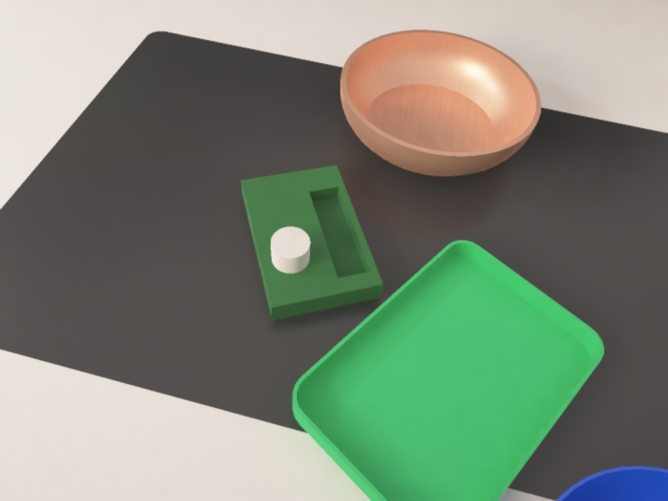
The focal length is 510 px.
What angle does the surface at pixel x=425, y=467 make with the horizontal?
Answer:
0°
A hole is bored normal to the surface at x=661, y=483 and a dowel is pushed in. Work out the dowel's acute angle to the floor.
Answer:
13°
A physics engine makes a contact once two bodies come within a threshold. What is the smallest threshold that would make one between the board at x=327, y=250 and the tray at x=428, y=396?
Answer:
1cm
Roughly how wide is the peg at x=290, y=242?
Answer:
3cm
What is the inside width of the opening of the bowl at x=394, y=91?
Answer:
17cm
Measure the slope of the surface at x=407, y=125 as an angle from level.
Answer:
0°
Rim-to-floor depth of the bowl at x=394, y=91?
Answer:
4cm
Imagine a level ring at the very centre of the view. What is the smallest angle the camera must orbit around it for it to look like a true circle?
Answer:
36°
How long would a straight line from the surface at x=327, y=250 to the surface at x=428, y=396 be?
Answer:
13cm
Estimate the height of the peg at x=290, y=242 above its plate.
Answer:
2cm
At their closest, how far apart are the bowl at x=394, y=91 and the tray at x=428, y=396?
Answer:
6cm
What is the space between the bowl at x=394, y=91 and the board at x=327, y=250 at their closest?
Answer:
3cm
